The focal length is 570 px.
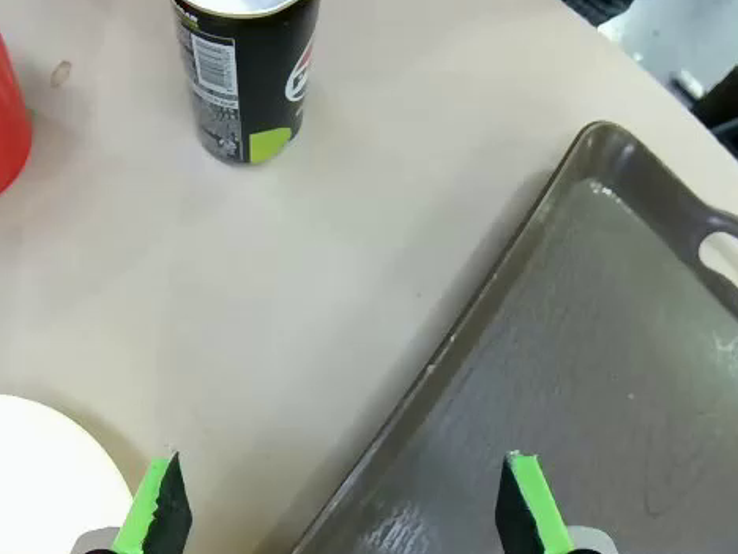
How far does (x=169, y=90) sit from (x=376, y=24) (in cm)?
11.7

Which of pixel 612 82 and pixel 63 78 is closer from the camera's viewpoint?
pixel 63 78

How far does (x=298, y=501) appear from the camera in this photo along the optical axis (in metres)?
0.236

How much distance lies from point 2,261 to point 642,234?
33.3 centimetres

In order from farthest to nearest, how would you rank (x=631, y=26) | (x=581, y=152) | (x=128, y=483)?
(x=631, y=26) → (x=581, y=152) → (x=128, y=483)

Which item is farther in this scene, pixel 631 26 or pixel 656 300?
pixel 631 26

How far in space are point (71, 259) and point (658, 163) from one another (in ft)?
0.986

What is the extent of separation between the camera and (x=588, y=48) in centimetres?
32.2

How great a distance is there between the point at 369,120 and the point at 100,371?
0.176m

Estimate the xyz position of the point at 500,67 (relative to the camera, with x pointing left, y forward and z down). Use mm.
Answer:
(-75, 304, -119)

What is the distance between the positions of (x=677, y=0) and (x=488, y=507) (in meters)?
1.977

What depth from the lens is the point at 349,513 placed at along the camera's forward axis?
0.770 ft

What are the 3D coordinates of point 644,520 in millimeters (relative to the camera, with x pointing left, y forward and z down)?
(-147, 259, 125)

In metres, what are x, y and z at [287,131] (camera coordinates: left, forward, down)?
(0.035, 0.247, -0.064)

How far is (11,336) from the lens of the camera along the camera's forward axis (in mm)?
227

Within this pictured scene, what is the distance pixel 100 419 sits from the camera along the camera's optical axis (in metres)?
0.227

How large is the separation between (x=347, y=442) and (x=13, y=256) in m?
0.180

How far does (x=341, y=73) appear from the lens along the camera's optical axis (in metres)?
0.285

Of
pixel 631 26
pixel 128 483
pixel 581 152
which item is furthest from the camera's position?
pixel 631 26

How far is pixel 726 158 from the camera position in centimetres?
32.8

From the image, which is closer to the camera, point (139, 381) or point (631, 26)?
point (139, 381)

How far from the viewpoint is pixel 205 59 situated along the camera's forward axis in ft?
0.591

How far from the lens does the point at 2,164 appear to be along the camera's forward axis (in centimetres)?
22.1
